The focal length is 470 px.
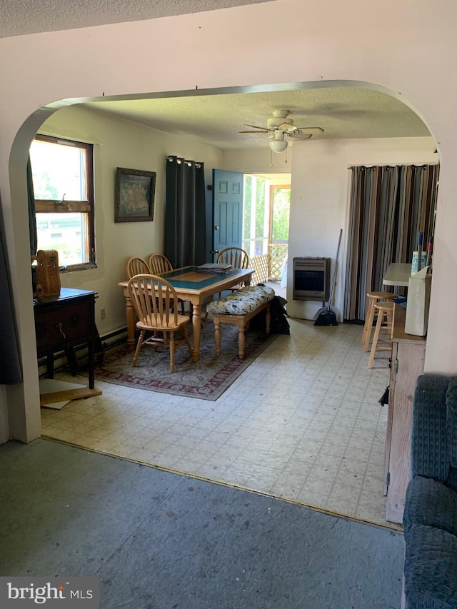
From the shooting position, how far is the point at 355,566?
6.09ft

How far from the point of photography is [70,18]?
2.07m

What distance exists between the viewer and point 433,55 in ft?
5.55

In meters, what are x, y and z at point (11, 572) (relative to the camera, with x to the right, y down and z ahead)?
(-0.84, 1.04, 1.81)

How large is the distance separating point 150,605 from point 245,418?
5.21ft

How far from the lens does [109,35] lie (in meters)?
2.14

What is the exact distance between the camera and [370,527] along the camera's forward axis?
2076 mm

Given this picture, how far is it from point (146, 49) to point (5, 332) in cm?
160

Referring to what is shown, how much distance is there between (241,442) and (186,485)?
56 cm

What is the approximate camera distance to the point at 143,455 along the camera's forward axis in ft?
8.67

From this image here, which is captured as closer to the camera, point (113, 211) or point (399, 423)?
point (399, 423)

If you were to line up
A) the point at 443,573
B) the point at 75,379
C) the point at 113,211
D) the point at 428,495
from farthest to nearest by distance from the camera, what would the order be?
1. the point at 113,211
2. the point at 75,379
3. the point at 428,495
4. the point at 443,573

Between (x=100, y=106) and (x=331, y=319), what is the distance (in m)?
3.49

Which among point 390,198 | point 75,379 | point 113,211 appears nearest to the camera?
point 75,379

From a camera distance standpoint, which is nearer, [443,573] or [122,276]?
[443,573]

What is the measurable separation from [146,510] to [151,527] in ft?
0.39

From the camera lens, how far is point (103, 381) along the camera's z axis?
149 inches

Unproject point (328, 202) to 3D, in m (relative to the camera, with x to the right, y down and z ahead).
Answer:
(1.23, -1.27, 5.79)

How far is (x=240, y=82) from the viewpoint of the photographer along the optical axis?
1938 millimetres

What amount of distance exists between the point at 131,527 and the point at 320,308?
433cm

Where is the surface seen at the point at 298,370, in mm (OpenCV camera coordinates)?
(625, 583, 4148)

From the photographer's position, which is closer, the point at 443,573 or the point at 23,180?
the point at 443,573

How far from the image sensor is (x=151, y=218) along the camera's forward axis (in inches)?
206
